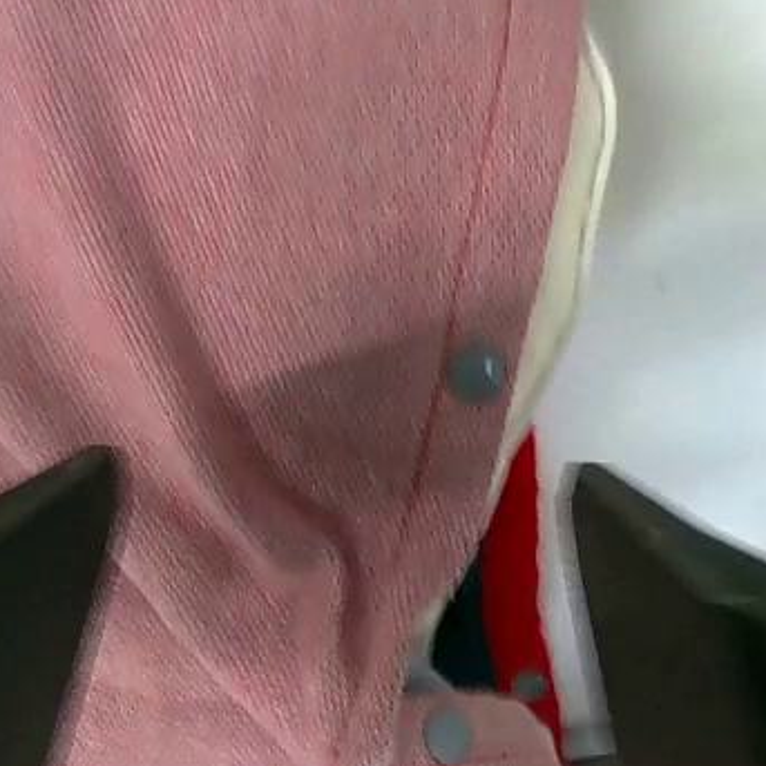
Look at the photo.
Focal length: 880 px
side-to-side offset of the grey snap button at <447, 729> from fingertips 2.2 cm to the right
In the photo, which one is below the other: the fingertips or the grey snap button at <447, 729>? the grey snap button at <447, 729>
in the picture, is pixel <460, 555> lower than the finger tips yes
